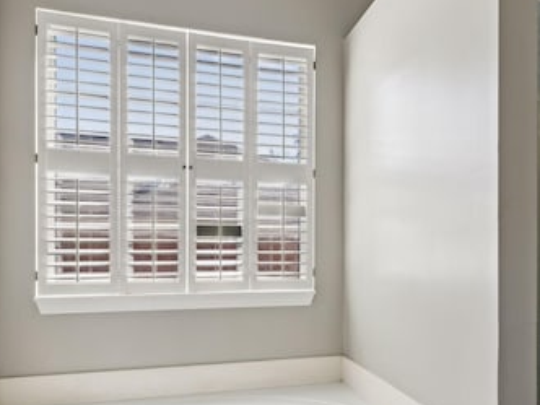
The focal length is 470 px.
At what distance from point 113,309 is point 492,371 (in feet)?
5.05

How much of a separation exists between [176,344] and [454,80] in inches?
61.9

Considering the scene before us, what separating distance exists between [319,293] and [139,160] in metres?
1.03

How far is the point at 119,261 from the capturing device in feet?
6.86

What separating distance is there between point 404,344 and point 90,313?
1316 millimetres

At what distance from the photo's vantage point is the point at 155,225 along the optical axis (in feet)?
7.04

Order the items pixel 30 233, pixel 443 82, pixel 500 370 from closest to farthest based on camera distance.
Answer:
1. pixel 500 370
2. pixel 443 82
3. pixel 30 233

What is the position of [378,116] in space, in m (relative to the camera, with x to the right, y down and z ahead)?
(0.45, -0.35, 1.96)

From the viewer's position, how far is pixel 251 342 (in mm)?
2195

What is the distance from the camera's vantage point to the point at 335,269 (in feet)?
7.55

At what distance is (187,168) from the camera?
2.20 m

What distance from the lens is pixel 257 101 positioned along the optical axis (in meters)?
2.31

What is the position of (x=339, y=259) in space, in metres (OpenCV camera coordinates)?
(0.35, 0.29, 2.31)

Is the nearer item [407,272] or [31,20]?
[407,272]

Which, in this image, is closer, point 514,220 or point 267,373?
point 514,220

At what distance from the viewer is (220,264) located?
2.19 metres

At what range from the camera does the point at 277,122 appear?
2.32m

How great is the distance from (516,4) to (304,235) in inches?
53.1

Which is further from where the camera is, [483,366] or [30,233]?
[30,233]

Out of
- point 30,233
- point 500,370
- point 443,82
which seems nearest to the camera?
point 500,370

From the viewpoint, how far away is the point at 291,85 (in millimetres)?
2353

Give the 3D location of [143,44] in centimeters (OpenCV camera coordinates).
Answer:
(-54, -68, 223)

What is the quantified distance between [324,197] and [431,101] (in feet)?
2.92
